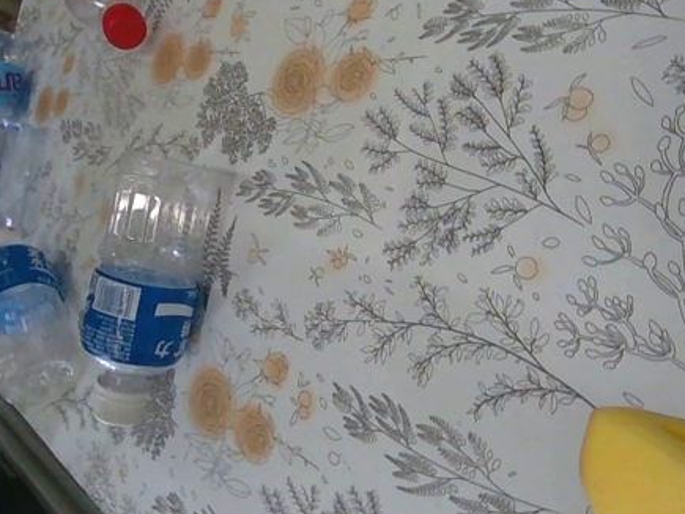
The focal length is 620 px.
Operator: In the left-right direction, how far is the red cap from the fingers?
Robot: left: 0.108 metres
Operator: Along the approach direction, how far is the blue-labelled bottle @ (142, 306) past the fingertips?
Robot: 0.219 metres
Operator: Suppose you drive the end effector forward by 0.8 metres. Would you still come up short of the red cap? (Y/N)
Robot: N
Operator: In which direction and by how much should the end effector translate sideways to align with the blue-labelled bottle @ (142, 306)?
Robot: left: 0.071 metres
